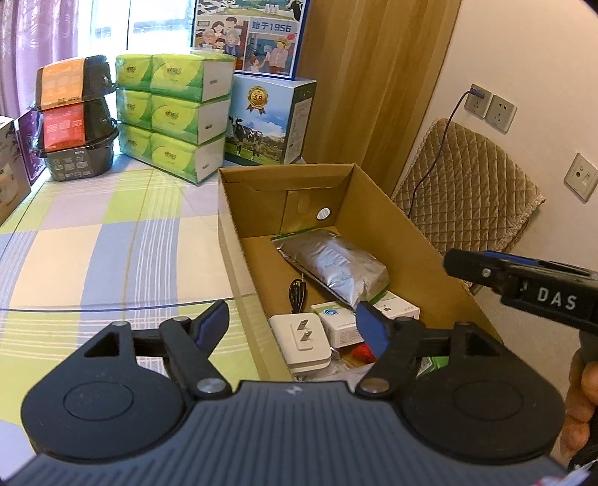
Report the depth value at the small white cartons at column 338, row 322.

~300 millimetres.

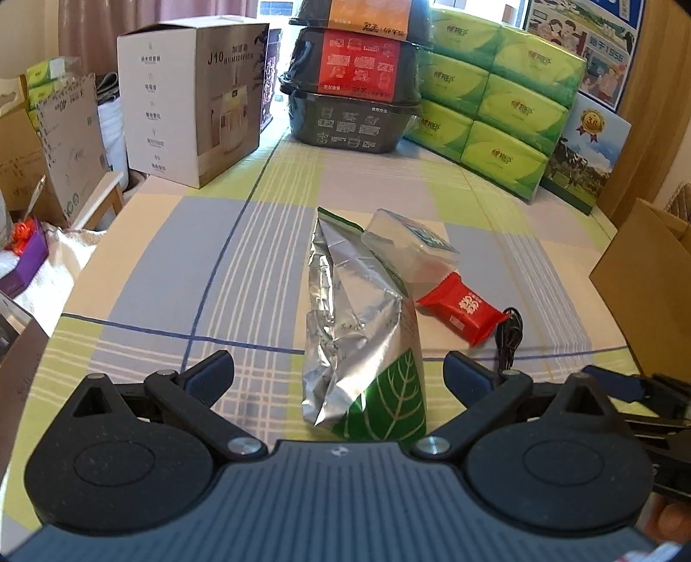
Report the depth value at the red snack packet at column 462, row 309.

~232 millimetres.

